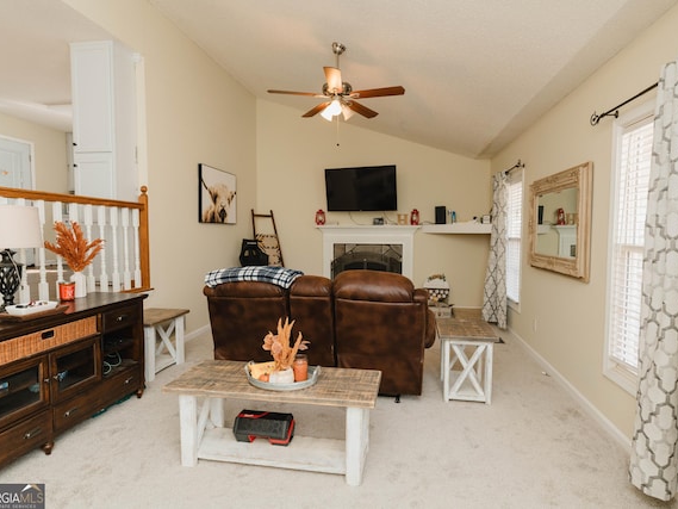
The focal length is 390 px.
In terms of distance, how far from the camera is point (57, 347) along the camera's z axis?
2.30 meters

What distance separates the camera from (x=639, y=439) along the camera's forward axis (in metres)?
1.75

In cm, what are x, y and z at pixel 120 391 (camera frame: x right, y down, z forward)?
(-152, 96, 277)

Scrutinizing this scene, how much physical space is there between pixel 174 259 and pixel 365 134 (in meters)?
3.59

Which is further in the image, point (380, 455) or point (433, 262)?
point (433, 262)

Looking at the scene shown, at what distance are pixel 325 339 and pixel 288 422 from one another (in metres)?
0.72

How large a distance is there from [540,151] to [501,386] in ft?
7.51

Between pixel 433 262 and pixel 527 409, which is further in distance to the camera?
pixel 433 262

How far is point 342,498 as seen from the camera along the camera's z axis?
1.84 metres

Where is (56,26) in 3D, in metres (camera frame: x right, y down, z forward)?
(-2.38, -1.93, 3.37)

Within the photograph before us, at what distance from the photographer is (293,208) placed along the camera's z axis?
6.59m

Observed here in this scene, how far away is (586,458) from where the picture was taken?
7.06 feet

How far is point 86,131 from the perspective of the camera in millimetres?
3749

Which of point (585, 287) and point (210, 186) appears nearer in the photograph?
point (585, 287)

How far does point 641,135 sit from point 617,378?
4.84 ft

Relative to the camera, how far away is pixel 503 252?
4962mm

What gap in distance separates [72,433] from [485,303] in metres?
4.71

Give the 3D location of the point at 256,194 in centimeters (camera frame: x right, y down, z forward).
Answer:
(-138, -101, 663)

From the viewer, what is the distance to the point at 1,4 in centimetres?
307

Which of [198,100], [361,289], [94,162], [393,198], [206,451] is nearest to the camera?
[206,451]

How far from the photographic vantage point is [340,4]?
2.87 m

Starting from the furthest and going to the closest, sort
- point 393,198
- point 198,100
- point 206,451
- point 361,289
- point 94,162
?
point 393,198, point 198,100, point 94,162, point 361,289, point 206,451

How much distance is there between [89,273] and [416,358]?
261cm
